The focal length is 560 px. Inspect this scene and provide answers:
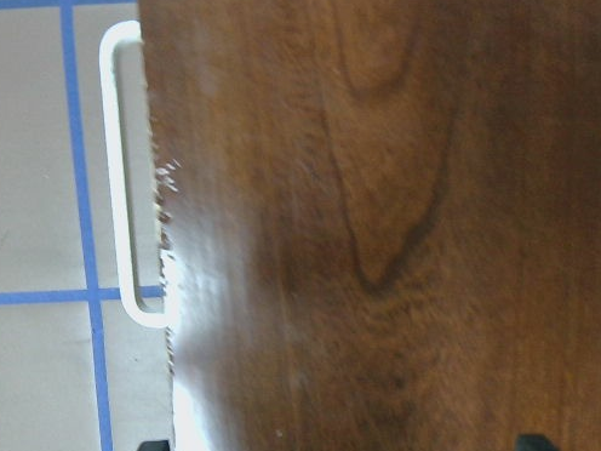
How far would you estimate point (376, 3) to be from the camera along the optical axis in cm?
25.7

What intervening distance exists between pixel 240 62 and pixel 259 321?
0.119 metres

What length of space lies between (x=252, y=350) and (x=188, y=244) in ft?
0.193

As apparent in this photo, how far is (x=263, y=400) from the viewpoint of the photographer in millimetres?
266

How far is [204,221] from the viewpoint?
0.260 meters

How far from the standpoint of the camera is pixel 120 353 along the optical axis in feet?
1.556

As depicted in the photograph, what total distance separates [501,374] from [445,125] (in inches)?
4.79

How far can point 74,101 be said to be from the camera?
0.461 metres

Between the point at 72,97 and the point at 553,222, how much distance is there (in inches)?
14.81

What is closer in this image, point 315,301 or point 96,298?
point 315,301

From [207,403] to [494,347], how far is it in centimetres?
14.0

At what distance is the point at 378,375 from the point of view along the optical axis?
0.878 feet

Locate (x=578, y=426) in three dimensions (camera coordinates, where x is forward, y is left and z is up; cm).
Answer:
(27.2, -13.6, -9.8)

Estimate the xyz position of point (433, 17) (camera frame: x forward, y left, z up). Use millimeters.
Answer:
(258, -60, 94)

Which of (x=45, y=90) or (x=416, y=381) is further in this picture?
(x=45, y=90)

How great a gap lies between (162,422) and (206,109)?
32.3 centimetres

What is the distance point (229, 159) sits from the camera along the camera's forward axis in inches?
10.18

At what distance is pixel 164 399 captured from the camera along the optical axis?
0.477 m

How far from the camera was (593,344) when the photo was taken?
0.270m

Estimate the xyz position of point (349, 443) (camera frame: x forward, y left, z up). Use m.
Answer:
(0.269, -0.024, -0.106)

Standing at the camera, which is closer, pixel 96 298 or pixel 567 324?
pixel 567 324
